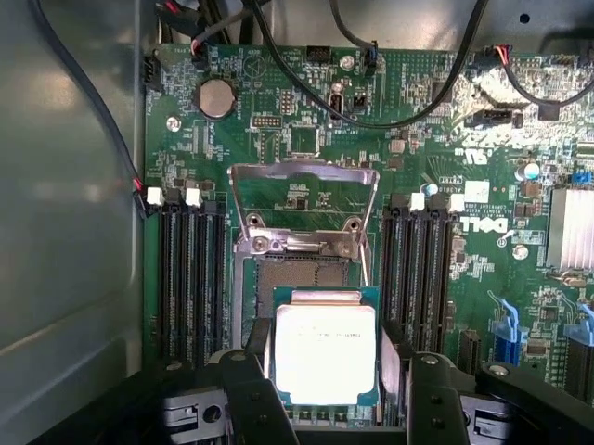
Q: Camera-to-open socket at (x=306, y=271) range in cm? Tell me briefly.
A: 20.2 centimetres from the camera.
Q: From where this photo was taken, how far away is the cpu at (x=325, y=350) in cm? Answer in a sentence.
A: It's roughly 14.0 centimetres from the lens.
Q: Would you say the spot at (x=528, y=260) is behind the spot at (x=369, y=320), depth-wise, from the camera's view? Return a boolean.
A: true
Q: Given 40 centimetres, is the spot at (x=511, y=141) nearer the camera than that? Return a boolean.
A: true
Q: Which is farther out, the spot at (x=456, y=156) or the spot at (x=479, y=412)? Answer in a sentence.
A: The spot at (x=456, y=156), it's more distant.
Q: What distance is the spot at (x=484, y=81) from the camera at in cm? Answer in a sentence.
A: The camera is 19.7 centimetres from the spot at (x=484, y=81).
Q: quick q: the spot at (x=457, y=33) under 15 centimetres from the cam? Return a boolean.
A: false
